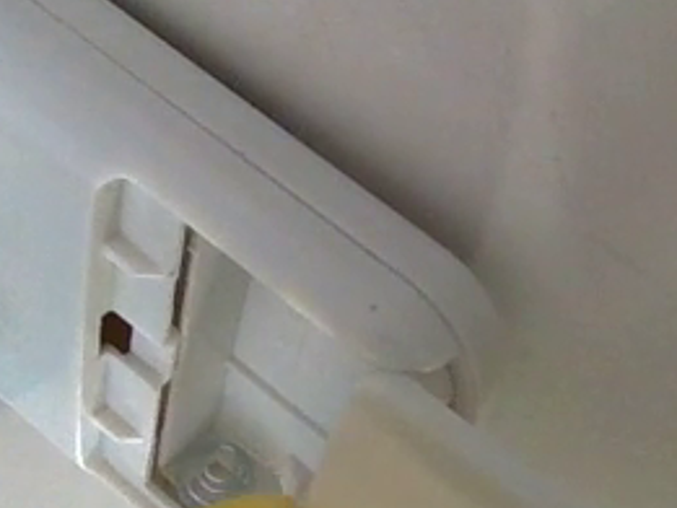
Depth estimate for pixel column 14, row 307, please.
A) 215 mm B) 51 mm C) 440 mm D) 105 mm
D) 105 mm

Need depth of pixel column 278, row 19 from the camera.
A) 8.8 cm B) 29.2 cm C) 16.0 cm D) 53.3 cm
A) 8.8 cm

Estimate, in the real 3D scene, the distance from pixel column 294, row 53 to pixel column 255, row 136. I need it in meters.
0.009 m

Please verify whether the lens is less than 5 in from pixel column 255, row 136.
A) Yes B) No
A) Yes

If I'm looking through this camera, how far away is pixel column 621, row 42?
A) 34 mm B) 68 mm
B) 68 mm

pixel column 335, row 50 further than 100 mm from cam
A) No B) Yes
A) No

